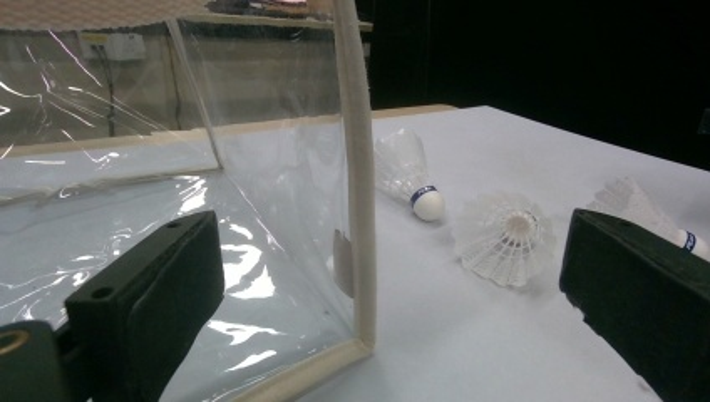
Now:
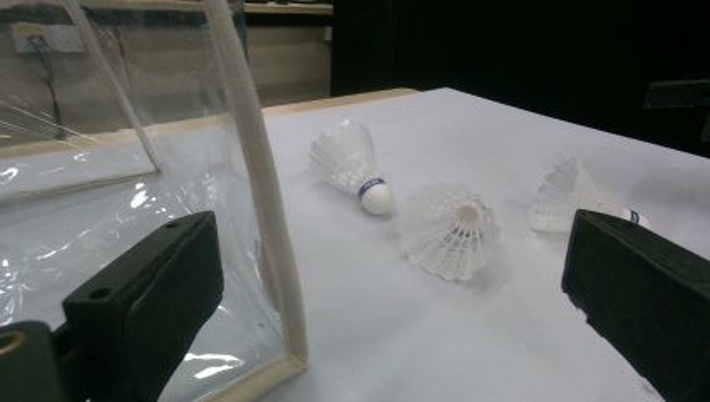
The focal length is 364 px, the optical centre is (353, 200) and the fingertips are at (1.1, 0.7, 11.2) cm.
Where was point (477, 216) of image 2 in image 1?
[528, 226]
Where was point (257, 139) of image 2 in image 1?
[363, 133]
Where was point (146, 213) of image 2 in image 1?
[206, 207]
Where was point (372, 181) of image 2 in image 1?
[425, 188]
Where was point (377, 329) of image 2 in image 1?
[436, 324]
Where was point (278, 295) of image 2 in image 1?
[356, 282]
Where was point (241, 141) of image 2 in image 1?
[346, 134]
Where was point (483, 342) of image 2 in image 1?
[538, 345]
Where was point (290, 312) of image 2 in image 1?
[364, 298]
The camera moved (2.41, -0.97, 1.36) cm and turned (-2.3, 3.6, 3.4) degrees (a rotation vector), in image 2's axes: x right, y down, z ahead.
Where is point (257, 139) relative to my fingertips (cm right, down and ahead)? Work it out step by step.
In image 1: (363, 133)
Lens distortion: small
Corrected for the turn = (363, 133) rotated by (2.3, -3.6, -3.4) degrees = (336, 118)
Disparity in x = 336 - 257 = 79 px
Pixels from centre = 336 - 353 = -17 px
Depth = (focal length × move right - pixels from centre × move ahead) / disparity = (364 × 2.41 - (-17) × 1.36) / 79 = (877.24 - (-23.12)) / 79 = 900.36 / 79 = 11.4 cm
Right of the camera = (x - centre x) × depth / focal length = (257 - 353) × 11.4 / 364 = -3.0 cm
Down from the camera = (y - centre y) × depth / focal length = (139 - 200) × 11.4 / 364 = -1.9 cm
From the fingertips = (right, down, depth) - fingertips = (-3.0, -1.9, 11.4) - (1.1, 0.7, 11.2) = (-4.1, -2.6, 0.2) cm
Is that point where the fingertips would close? no
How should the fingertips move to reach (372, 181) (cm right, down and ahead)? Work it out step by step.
In image 1: (425, 188)
Lens distortion: small
Corrected for the turn = (425, 188) rotated by (2.3, -3.6, -3.4) degrees = (400, 170)
Disparity in x = 400 - 372 = 28 px
Pixels from centre = 400 - 353 = 47 px
Depth = (focal length × move right - pixels from centre × move ahead) / disparity = (364 × 2.41 - 47 × 1.36) / 28 = (877.24 - 63.92) / 28 = 813.32 / 28 = 29.0 cm
Right of the camera = (x - centre x) × depth / focal length = (372 - 353) × 29.0 / 364 = 1.5 cm
Down from the camera = (y - centre y) × depth / focal length = (181 - 200) × 29.0 / 364 = -1.5 cm
From the fingertips = (right, down, depth) - fingertips = (1.5, -1.5, 29.0) - (1.1, 0.7, 11.2) = (0.4, -2.2, 17.8) cm
Is that point where the fingertips would close? no
